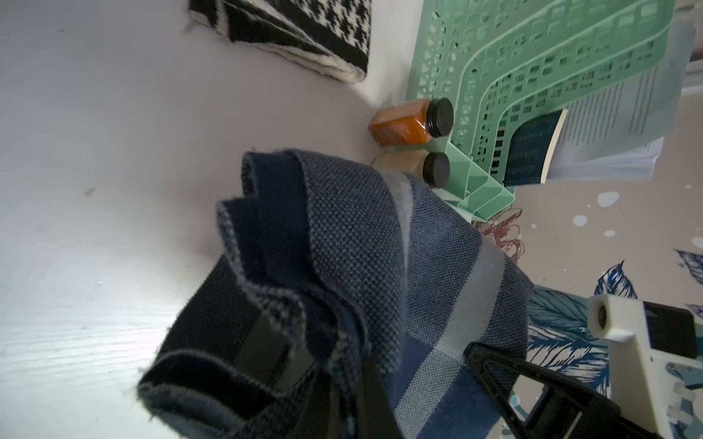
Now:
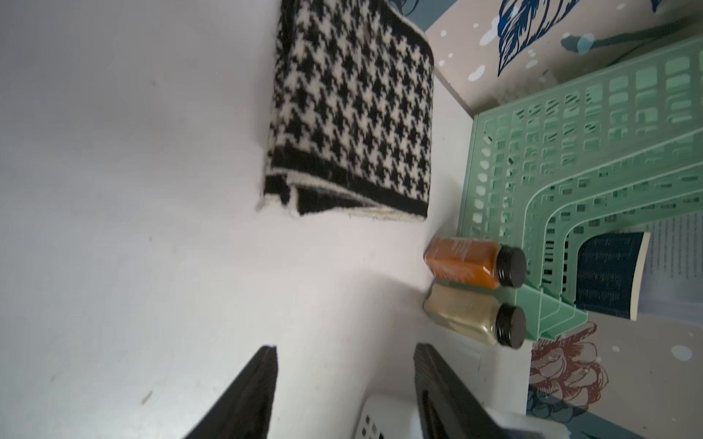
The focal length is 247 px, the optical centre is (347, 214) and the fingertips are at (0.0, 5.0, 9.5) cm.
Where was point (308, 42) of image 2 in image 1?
out of view
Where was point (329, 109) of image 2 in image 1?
out of view
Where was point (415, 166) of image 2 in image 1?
[353, 12]
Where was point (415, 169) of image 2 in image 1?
[353, 15]
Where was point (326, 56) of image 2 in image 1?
out of view
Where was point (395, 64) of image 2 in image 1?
out of view
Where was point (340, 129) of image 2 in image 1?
out of view
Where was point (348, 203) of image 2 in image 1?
[283, 37]
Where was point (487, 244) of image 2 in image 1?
[421, 100]
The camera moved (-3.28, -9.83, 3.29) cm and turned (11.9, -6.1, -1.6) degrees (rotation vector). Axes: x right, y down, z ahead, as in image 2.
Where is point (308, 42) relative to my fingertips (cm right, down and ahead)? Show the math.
Match in image 1: out of view, so can't triangulate
Estimated depth ≈ 19.4 cm
Right of the camera ≈ -3.1 cm
Down from the camera ≈ -12.7 cm
Offset = (right, down, depth) - fingertips = (-3.1, -12.7, 19.4) - (0.0, 5.0, 9.5) = (-3.1, -17.7, 9.9) cm
Is that point where the fingertips would close? no
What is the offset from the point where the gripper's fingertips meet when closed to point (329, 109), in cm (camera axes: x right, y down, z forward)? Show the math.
Match in image 1: out of view, so can't triangulate
Estimated depth ≈ 20.5 cm
Right of the camera ≈ -1.5 cm
Down from the camera ≈ -8.2 cm
Offset = (right, down, depth) - fingertips = (-1.5, -8.2, 20.5) - (0.0, 5.0, 9.5) = (-1.5, -13.2, 11.0) cm
Is that point where the fingertips would close? no
